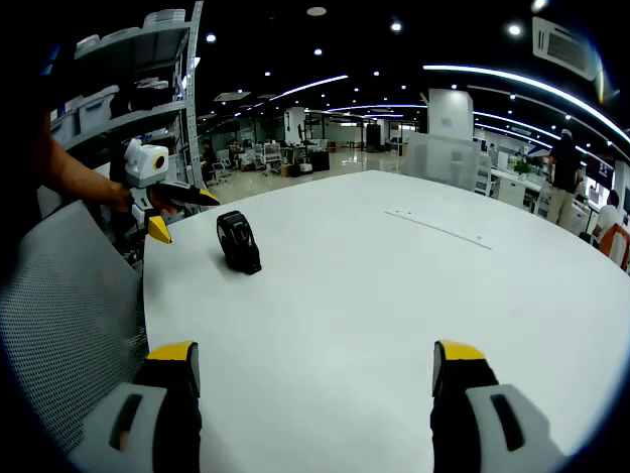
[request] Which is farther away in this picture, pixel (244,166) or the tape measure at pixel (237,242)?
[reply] Of pixel (244,166) and the tape measure at pixel (237,242), the one with the larger depth is pixel (244,166).
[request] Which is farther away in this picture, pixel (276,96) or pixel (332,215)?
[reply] Of pixel (276,96) and pixel (332,215), the one with the larger depth is pixel (276,96).
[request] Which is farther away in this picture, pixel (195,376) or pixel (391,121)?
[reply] Of pixel (195,376) and pixel (391,121), the one with the larger depth is pixel (391,121).
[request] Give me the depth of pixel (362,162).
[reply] From where the picture was taken, pixel (362,162) is about 15.6 ft away.
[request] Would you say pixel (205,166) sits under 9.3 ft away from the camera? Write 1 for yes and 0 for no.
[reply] 0
